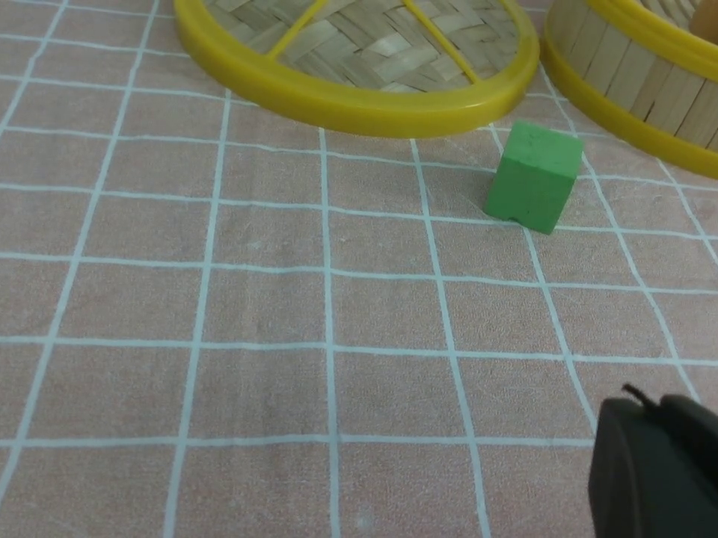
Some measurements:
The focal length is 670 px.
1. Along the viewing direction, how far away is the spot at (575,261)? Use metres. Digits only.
0.308
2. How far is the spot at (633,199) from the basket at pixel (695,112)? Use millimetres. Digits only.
60
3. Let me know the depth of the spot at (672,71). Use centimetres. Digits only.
35.3
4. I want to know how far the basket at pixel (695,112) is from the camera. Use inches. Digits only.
14.1
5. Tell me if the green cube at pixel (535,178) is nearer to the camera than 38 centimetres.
Yes.
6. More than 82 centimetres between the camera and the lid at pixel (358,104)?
No.
